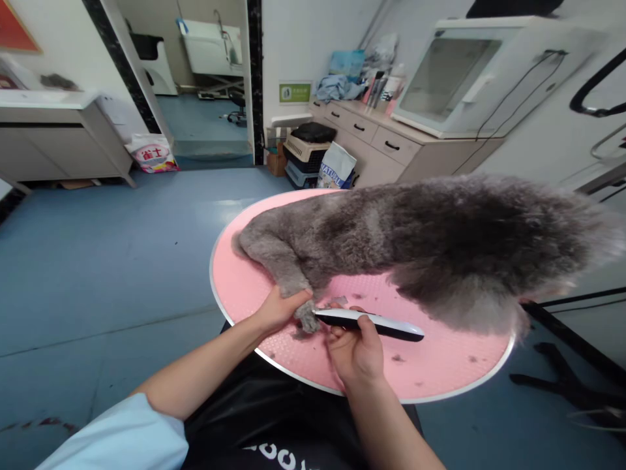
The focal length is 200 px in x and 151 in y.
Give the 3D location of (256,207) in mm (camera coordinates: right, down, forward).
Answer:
(-163, -103, 579)

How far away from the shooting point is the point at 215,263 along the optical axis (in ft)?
1.49

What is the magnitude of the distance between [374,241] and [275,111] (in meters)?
2.27

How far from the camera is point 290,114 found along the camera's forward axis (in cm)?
198.8

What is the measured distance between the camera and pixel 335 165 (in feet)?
5.30

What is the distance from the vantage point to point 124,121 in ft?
5.18

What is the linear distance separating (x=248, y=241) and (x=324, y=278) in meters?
0.17

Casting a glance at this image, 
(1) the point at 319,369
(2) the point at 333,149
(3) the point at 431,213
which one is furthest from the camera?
(2) the point at 333,149

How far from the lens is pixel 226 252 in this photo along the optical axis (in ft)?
1.54

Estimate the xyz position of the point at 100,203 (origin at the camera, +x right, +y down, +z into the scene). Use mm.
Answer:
(-1863, -364, 1633)

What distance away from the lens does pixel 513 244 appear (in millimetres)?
184

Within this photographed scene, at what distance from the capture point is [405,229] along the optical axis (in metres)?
0.23

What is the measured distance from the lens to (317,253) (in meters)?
0.32

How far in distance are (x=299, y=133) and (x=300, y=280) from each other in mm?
1818

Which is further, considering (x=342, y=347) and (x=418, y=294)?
(x=342, y=347)

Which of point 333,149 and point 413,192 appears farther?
point 333,149

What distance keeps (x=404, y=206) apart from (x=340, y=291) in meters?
0.29

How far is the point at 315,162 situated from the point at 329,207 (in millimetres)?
1690

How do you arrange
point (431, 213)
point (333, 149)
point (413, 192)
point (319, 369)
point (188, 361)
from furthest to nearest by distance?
point (333, 149) → point (319, 369) → point (188, 361) → point (413, 192) → point (431, 213)

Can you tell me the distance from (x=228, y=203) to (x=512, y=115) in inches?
79.46

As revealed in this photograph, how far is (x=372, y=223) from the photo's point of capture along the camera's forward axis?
0.880ft

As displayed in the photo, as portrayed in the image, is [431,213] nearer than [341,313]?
Yes

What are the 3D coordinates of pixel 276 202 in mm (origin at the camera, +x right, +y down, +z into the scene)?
(-111, -128, 599)
